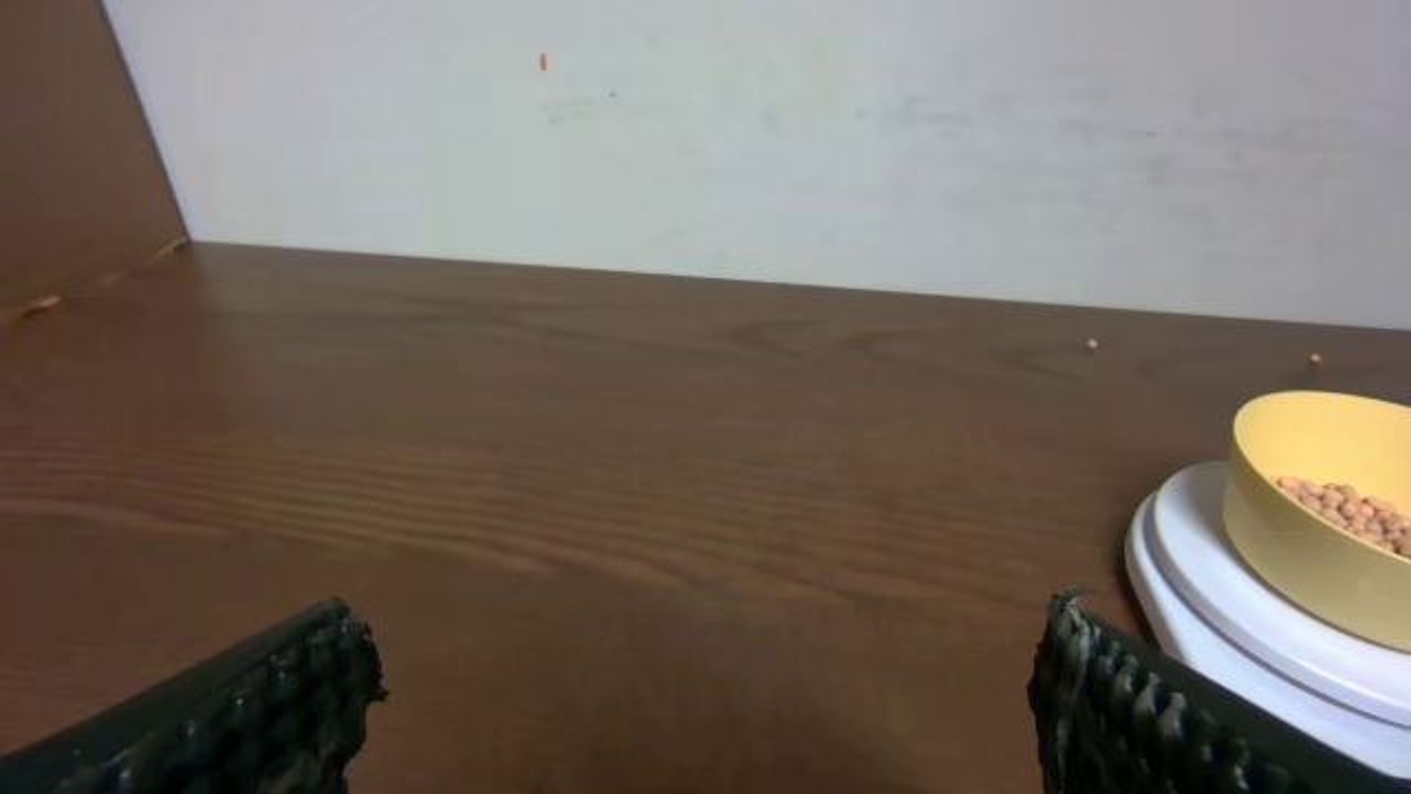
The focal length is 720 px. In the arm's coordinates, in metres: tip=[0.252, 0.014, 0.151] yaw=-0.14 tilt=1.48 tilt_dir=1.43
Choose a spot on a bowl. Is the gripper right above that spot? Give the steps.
Bowl: pixel (1319, 437)
Where the gripper would land: below the picture
Offset right in the picture ~ 0.272 m
Offset up in the picture ~ 0.195 m
Picture right, in the arm's axes = (cos(yaw), sin(yaw)) = (cos(-0.14), sin(-0.14)) = (0.990, -0.140)
Picture up, in the arm's axes = (-sin(yaw), cos(yaw)) = (0.140, 0.990)
Move = offset right * picture right + offset up * picture up = 0.272 * (0.990, -0.140) + 0.195 * (0.140, 0.990) = (0.297, 0.155) m
New position = tip + move = (0.252, 0.014) + (0.297, 0.155) = (0.549, 0.169) m
Length of the move = sqrt(0.297**2 + 0.155**2) = 0.335 m
Lined up (within 0.02 m)? 0.335 >= 0.02, so no
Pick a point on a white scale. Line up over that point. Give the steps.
White scale: pixel (1319, 676)
Where the gripper would land: below the picture
Offset right in the picture ~ 0.221 m
Offset up in the picture ~ 0.101 m
Picture right, in the arm's axes = (cos(yaw), sin(yaw)) = (cos(-0.14), sin(-0.14)) = (0.990, -0.140)
Picture up, in the arm's axes = (-sin(yaw), cos(yaw)) = (0.140, 0.990)
Move = offset right * picture right + offset up * picture up = 0.221 * (0.990, -0.140) + 0.101 * (0.140, 0.990) = (0.233, 0.069) m
New position = tip + move = (0.252, 0.014) + (0.233, 0.069) = (0.485, 0.083) m
Length of the move = sqrt(0.233**2 + 0.069**2) = 0.243 m
Lined up before the move (within 0.02 m)? 0.243 >= 0.02, so no
